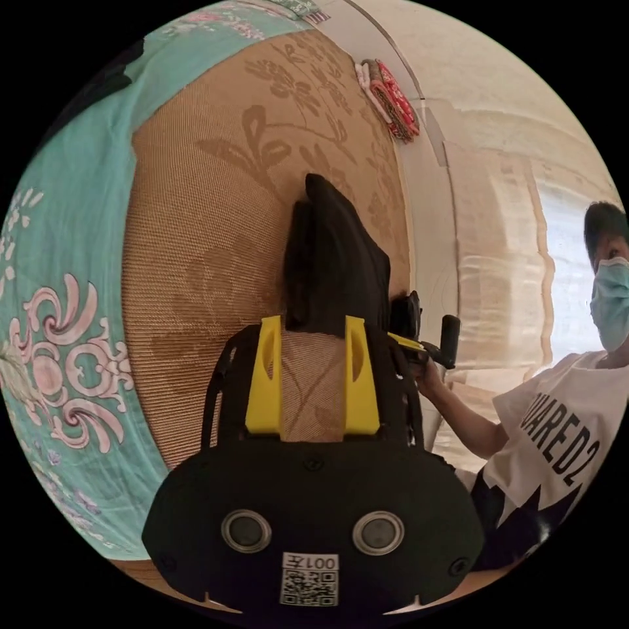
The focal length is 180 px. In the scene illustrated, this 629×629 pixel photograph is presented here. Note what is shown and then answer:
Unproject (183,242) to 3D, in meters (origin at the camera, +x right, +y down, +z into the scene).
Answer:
(-0.114, -0.067, 0.124)

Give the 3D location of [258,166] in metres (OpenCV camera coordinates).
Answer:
(-0.073, -0.190, 0.172)

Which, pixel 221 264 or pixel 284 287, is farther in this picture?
pixel 284 287

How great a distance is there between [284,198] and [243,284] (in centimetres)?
13.2

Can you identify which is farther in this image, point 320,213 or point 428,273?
point 428,273

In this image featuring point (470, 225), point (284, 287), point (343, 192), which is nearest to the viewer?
point (284, 287)

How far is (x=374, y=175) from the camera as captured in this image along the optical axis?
0.478m

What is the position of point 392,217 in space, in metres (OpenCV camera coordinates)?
(0.286, -0.400, 0.613)

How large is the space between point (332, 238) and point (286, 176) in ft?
0.376

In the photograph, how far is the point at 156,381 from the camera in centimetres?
10.9

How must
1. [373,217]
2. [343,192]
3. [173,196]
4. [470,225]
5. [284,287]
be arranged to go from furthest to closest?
[470,225]
[373,217]
[343,192]
[284,287]
[173,196]

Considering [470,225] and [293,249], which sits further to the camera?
[470,225]

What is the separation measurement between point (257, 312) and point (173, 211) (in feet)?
0.428

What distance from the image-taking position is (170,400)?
0.117m

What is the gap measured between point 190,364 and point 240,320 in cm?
6.5

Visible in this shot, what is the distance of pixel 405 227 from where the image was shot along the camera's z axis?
2.617ft

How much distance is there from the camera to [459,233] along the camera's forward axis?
2.549 ft

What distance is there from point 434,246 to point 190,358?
1153mm

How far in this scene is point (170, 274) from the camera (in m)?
0.119

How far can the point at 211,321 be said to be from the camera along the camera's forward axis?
0.494ft

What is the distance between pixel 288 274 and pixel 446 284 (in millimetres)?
1001

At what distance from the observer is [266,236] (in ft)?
0.644

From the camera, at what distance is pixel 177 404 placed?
4.80 inches
